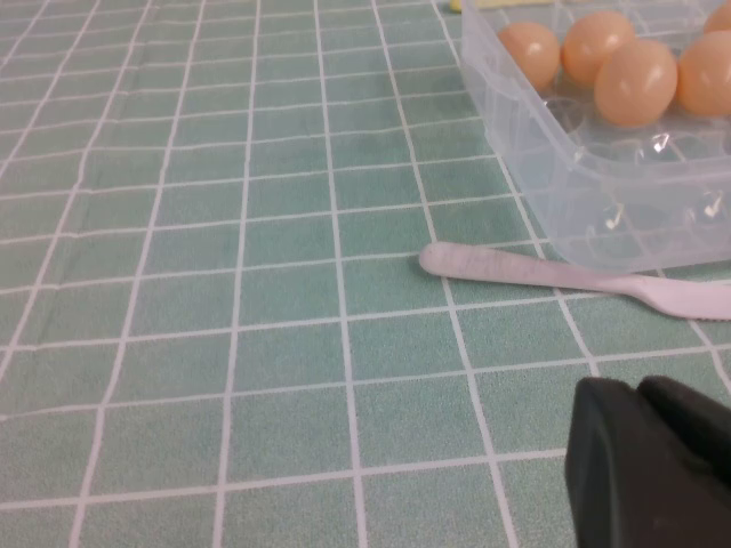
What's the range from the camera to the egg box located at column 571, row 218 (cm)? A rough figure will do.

29

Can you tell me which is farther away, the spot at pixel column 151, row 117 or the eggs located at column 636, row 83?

spot at pixel column 151, row 117

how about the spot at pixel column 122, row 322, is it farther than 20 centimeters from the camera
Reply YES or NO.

YES

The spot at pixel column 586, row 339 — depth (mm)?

288

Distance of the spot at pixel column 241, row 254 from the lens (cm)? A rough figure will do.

35

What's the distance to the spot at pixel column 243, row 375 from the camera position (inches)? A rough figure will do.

11

